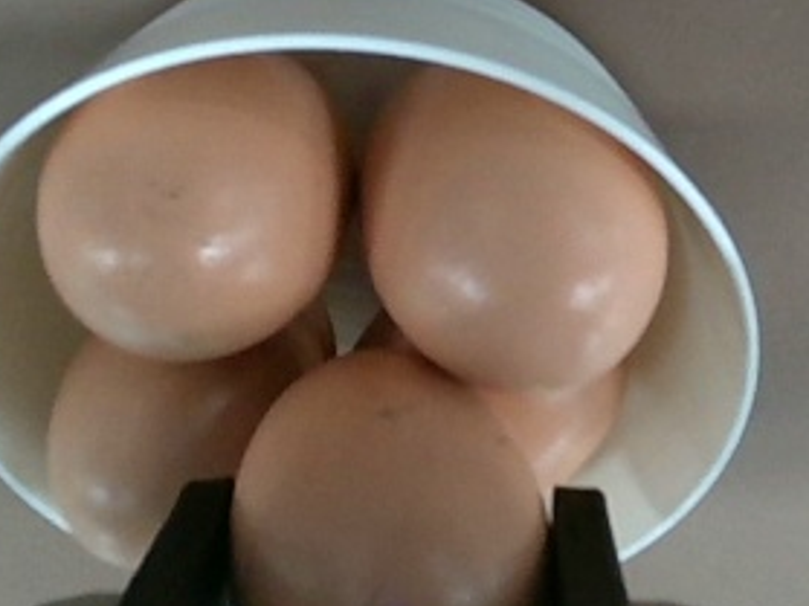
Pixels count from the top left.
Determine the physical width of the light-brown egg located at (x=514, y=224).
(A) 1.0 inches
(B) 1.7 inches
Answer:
(B)
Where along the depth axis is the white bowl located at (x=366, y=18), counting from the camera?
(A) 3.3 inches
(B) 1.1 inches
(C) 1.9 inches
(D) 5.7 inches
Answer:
(D)
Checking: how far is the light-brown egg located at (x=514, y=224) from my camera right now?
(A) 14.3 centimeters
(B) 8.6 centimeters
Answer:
(A)
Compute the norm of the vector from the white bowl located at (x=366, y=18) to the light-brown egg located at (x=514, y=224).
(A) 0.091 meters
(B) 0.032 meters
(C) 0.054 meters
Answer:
(B)
